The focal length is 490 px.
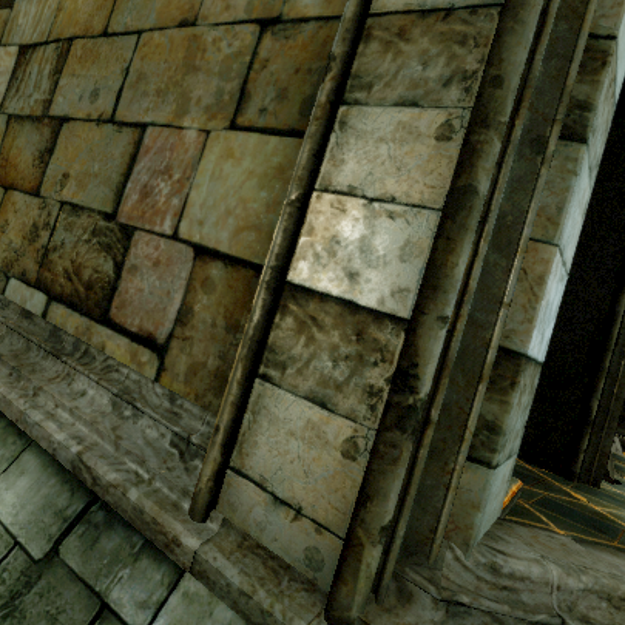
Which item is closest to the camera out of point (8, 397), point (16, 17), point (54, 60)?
point (8, 397)

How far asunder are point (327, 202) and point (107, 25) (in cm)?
202

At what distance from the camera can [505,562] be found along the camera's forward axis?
4.89ft

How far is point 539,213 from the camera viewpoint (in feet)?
4.69

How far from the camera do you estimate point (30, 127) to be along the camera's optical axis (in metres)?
2.77

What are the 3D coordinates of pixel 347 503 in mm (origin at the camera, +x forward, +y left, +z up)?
(1416, -86, -505)

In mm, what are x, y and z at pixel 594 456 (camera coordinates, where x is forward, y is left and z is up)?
(4898, -2475, -1235)

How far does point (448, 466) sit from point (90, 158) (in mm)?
2202

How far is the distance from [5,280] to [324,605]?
2.39 meters

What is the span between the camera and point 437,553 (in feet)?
4.72

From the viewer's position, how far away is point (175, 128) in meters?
2.15

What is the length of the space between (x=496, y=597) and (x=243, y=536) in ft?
2.27

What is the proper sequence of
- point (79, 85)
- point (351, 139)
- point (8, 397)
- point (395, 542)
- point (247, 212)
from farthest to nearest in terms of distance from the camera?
1. point (79, 85)
2. point (8, 397)
3. point (247, 212)
4. point (351, 139)
5. point (395, 542)

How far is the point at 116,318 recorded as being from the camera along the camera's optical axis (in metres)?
2.17

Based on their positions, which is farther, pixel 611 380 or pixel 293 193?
pixel 611 380

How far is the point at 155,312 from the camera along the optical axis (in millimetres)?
2063

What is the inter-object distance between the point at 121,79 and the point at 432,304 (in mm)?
2084

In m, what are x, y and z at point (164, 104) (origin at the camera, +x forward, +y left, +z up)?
(2.21, 0.71, 1.00)

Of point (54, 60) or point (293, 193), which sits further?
point (54, 60)

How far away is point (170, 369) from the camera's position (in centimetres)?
198

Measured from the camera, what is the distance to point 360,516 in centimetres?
136

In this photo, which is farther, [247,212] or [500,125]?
[247,212]

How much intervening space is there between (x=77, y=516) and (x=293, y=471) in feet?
2.56
